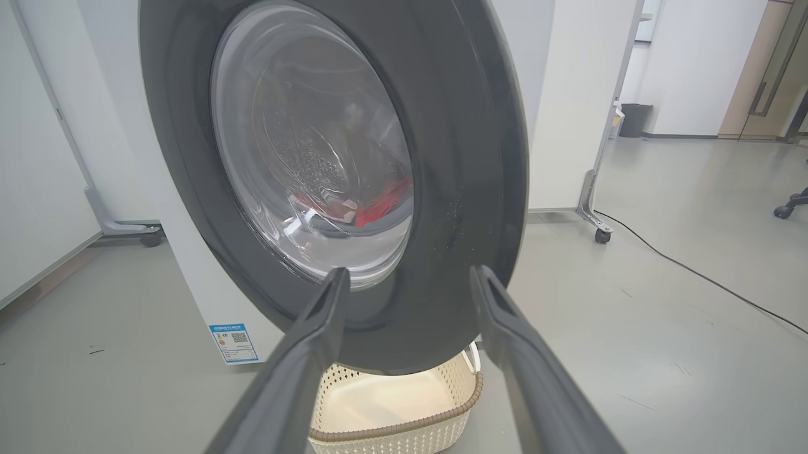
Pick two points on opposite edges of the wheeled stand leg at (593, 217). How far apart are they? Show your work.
Real span ≈ 22.4 cm
Opposite edges: (583, 185), (601, 243)
Span in pixels = √((601 − 583)² + (243 − 185)²) = 61 px
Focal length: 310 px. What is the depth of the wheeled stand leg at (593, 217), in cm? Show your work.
Distance = focal length × real span / span in pixels = 310 × 22.4 / 61 = 113.8 cm
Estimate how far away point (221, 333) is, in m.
0.552
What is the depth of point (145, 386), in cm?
55.2
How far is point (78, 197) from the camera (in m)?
0.876
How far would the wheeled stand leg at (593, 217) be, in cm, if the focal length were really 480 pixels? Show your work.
Distance = focal length × real span / span in pixels = 480 × 22.4 / 61 = 176.3 cm
